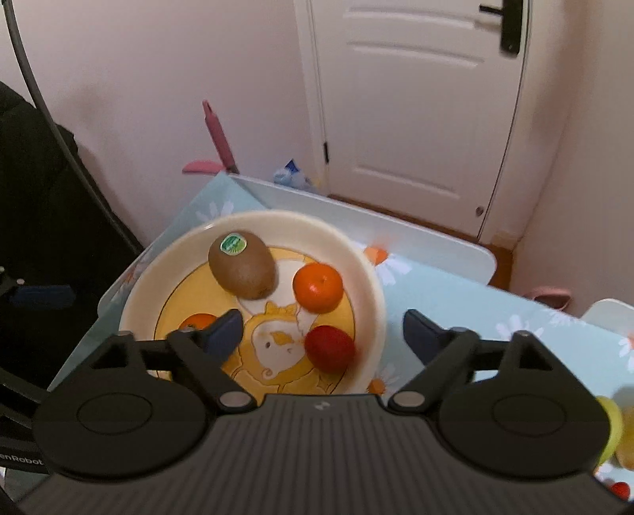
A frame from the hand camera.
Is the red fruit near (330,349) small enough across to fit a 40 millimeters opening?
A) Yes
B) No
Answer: A
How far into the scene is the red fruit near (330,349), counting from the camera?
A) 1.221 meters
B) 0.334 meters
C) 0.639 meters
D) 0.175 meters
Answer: D
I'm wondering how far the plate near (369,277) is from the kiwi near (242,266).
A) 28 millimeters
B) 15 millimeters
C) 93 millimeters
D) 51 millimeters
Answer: C
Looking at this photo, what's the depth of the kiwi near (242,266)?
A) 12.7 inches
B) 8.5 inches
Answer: B
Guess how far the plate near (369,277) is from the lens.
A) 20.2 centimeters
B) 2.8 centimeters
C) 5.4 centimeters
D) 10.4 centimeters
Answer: A
